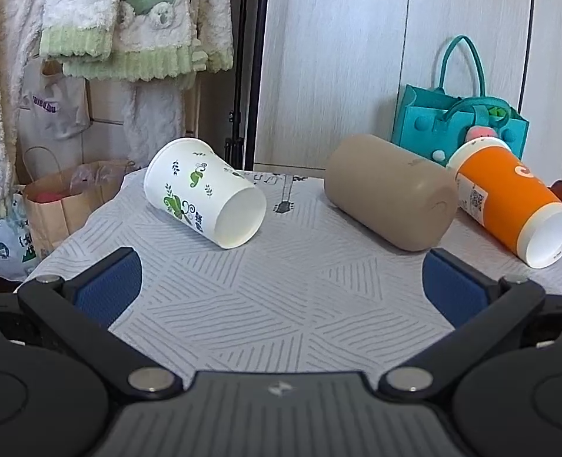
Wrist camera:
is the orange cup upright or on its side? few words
lying on its side
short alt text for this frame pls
Gripper facing cups on a table
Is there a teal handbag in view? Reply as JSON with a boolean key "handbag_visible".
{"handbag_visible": true}
Estimate how far the orange paper cup @ (509, 206) lies from the spot at (530, 325) in the physical scene. No need to be exact.
0.30 m
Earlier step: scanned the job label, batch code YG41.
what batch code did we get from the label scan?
The batch code from the label scan was YG41.
The grey patterned tablecloth @ (291, 315) is less than 0.5 m from camera, true? Answer yes or no.
yes
Checking: how far is the beige cup @ (389, 191) from my camera right now? No need to be exact.
0.34 m
